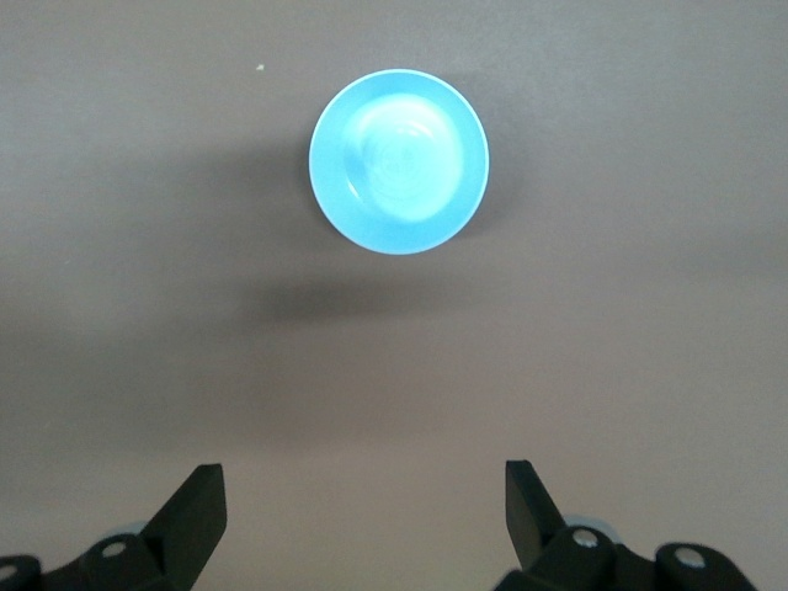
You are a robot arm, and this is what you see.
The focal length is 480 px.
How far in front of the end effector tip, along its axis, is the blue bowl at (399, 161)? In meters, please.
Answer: The remaining forward travel before the fingers are even with the blue bowl at (399, 161) is 0.213 meters.
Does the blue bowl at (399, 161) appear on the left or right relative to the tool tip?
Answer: To bring the tool in line with the blue bowl at (399, 161), nudge it right.
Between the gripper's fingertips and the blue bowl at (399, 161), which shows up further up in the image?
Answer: In the image, the blue bowl at (399, 161) appears further up.
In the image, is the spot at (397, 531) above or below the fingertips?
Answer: The spot at (397, 531) appears below the fingertips in the image.
